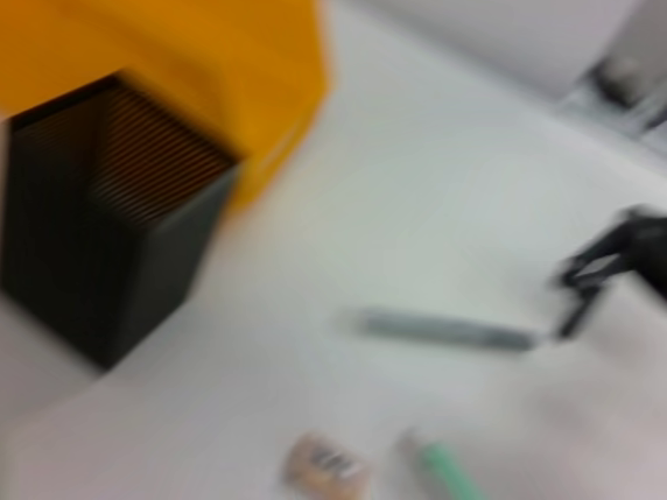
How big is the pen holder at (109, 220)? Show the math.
Actual size ≈ 11.3 cm
Edge pixels: (28, 312), (164, 109)
Size in pixels = √((164 − 28)² + (312 − 109)²) = 244 px
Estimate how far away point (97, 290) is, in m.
0.297
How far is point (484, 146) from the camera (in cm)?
61.6
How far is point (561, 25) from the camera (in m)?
0.707
